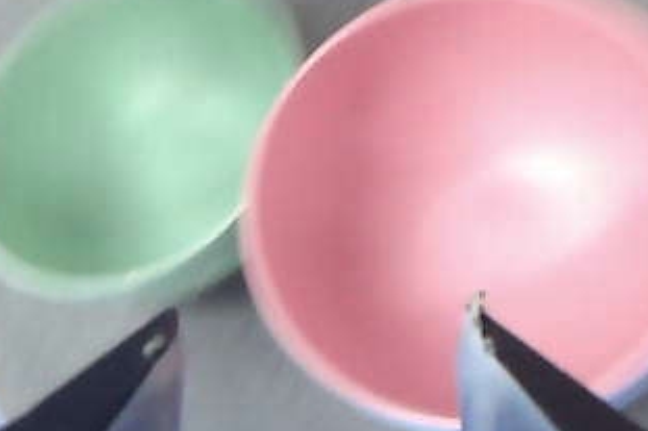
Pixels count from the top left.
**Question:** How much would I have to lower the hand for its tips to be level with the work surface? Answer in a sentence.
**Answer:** The tips are 23.6 cm up.

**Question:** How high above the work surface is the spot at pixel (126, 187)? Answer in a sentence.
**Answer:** It's 0.0 cm up.

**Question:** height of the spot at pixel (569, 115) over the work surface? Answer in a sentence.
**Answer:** It's 4.3 cm up.

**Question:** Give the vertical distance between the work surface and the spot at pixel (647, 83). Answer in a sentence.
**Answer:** It's 7.5 cm up.

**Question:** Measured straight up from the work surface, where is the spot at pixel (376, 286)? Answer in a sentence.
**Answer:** Its height is 3.3 cm.

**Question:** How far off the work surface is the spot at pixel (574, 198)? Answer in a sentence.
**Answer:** Its height is 2.1 cm.

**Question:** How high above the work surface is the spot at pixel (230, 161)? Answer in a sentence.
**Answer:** It's 0.0 cm up.

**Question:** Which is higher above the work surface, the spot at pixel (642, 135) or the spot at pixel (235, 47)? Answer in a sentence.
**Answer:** The spot at pixel (642, 135) is higher.

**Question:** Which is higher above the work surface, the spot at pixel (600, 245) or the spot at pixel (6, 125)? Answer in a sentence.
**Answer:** It's the spot at pixel (6, 125).

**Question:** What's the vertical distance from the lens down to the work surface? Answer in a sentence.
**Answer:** It's 35.9 cm up.

